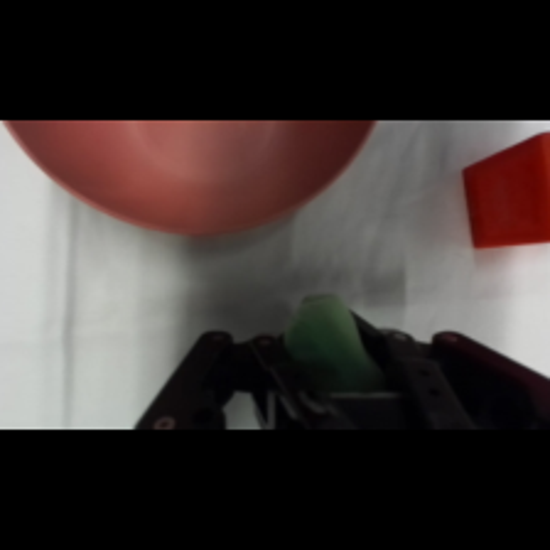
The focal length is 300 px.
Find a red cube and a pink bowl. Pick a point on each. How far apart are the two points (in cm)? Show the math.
Red cube: at (509, 190), depth: about 16.7 cm
Pink bowl: at (185, 173), depth: about 18.0 cm
Gap across the image: about 18.7 cm
Depth gap = 18.0 - 16.7 = 1.3 cm
Total distance = sqrt(gap across the image^2 + depth gap^2) = sqrt(18.7^2 + 1.3^2) = 18.7 cm
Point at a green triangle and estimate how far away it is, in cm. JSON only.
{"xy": [322, 337], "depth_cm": 11.6}
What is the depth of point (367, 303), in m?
0.194
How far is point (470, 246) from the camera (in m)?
0.199
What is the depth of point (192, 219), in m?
0.143
